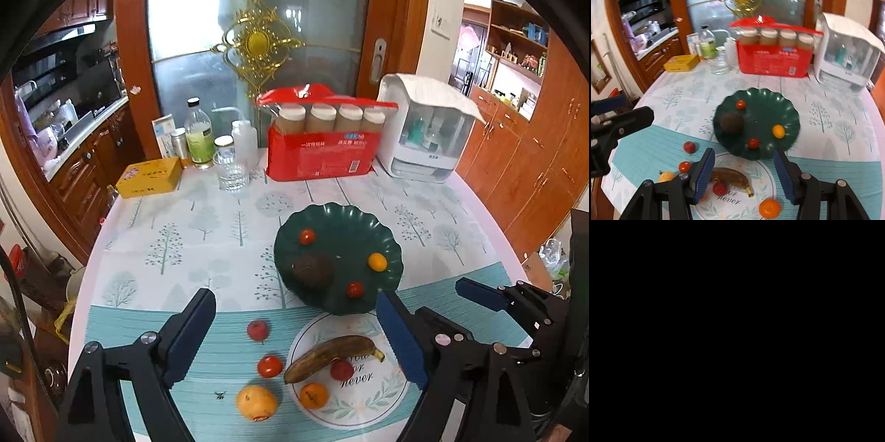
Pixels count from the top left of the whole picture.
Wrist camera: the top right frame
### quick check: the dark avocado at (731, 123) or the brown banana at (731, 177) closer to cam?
brown banana

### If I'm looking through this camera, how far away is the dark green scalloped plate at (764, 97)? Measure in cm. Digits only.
41.8

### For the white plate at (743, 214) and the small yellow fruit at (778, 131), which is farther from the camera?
small yellow fruit

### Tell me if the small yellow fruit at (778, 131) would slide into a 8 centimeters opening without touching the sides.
yep

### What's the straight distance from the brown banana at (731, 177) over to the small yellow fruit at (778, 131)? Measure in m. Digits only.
0.163

